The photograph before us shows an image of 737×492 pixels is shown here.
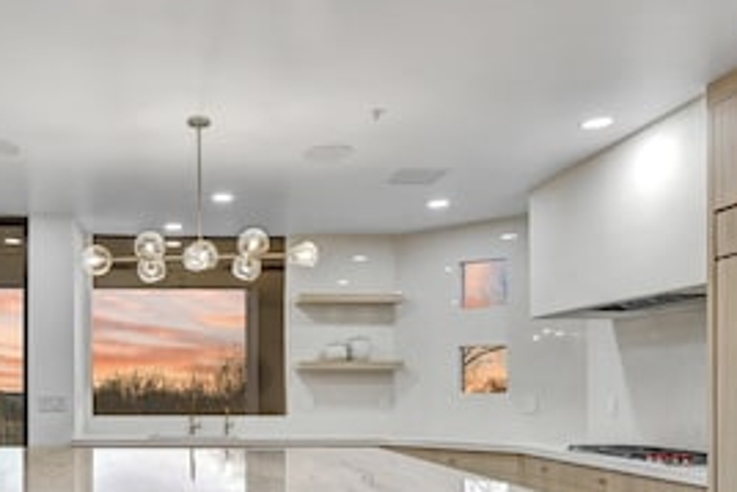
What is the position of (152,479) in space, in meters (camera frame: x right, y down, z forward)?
(-0.82, 0.89, 2.69)

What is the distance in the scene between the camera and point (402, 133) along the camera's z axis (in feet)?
13.8

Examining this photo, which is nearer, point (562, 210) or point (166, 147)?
point (166, 147)

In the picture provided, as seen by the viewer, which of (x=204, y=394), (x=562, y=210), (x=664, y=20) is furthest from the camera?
(x=204, y=394)

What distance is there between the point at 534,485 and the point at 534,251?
1.52 metres

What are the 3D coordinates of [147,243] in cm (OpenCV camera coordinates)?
(-109, -1, 363)

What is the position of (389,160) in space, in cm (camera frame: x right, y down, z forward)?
(7, -46, 467)

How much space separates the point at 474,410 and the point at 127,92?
402 centimetres

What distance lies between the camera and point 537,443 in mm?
5857

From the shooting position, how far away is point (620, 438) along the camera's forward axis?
16.5 ft

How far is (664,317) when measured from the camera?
488 centimetres

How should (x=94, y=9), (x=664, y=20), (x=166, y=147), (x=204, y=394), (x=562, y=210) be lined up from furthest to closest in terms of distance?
(x=204, y=394), (x=562, y=210), (x=166, y=147), (x=664, y=20), (x=94, y=9)

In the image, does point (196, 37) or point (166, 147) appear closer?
point (196, 37)

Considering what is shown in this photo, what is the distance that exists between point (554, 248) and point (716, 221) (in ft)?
4.64

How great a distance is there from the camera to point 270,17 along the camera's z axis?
2.86 meters

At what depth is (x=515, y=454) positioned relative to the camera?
5190 mm

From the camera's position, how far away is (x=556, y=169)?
5.11 meters

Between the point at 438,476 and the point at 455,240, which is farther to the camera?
the point at 455,240

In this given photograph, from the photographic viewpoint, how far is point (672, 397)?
15.5 feet

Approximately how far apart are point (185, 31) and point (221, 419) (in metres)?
4.10

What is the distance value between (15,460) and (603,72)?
10.3 feet

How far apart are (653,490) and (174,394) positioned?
3794 mm

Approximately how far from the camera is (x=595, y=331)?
5.42 metres
